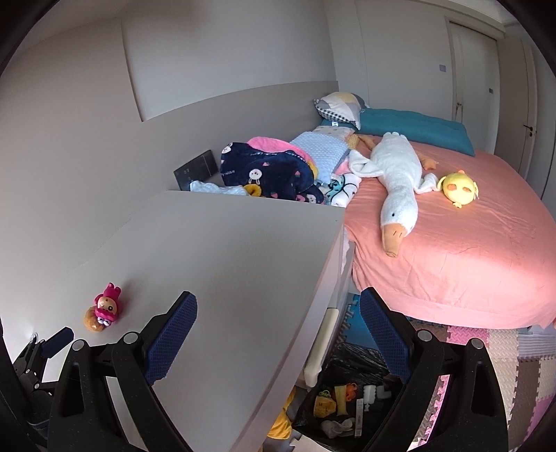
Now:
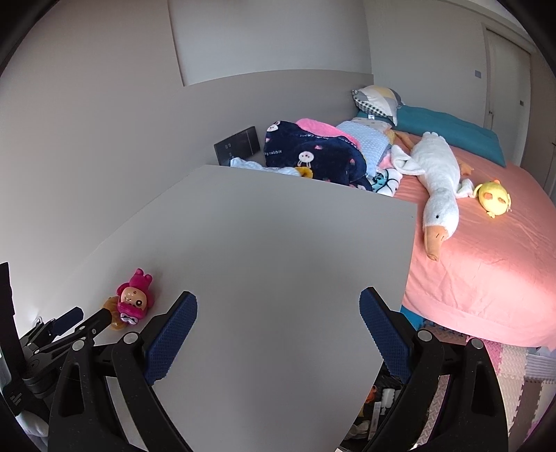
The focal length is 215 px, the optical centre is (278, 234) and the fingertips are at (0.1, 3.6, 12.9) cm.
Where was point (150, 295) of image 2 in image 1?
[119, 303]
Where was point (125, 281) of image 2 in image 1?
[100, 293]
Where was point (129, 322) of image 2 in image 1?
[105, 324]
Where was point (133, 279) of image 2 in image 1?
[106, 290]
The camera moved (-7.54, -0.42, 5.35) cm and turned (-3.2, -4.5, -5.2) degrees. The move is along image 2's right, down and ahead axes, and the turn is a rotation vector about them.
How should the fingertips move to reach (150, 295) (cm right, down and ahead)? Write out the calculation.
In image 1: (119, 303)
Lens distortion: too large to triangulate
Depth ≈ 21.4 cm
Right of the camera ≈ -15.2 cm
Down from the camera ≈ 7.3 cm
From the fingertips = (right, down, depth) - fingertips = (-15.2, 7.3, 21.4) - (0.1, 3.6, 12.9) = (-15.3, 3.7, 8.5) cm
If I closed now, would that point be between the fingertips? no
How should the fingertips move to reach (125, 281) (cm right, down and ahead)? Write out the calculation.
In image 1: (100, 293)
Lens distortion: too large to triangulate
Depth ≈ 25.0 cm
Right of the camera ≈ -22.4 cm
Down from the camera ≈ 7.0 cm
From the fingertips = (right, down, depth) - fingertips = (-22.4, 7.0, 25.0) - (0.1, 3.6, 12.9) = (-22.5, 3.4, 12.1) cm
If I closed now, would that point be between the fingertips? no
